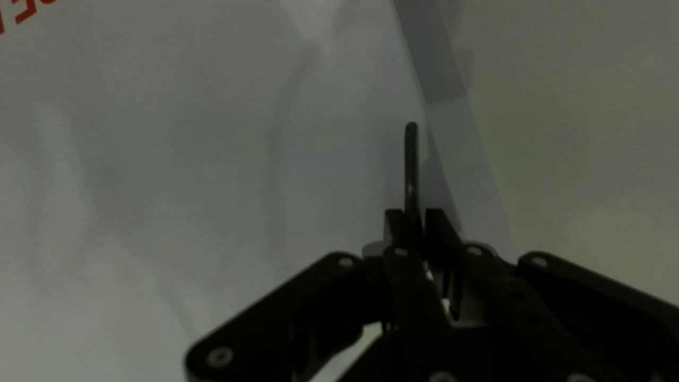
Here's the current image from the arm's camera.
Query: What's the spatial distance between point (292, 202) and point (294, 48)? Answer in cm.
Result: About 8 cm.
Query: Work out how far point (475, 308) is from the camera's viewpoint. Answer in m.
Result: About 0.11 m.
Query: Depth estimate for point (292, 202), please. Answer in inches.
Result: About 8 in.
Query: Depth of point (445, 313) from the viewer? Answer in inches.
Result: About 4 in.
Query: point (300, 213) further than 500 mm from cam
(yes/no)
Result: No.
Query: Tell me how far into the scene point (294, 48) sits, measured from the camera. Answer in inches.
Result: About 8 in.
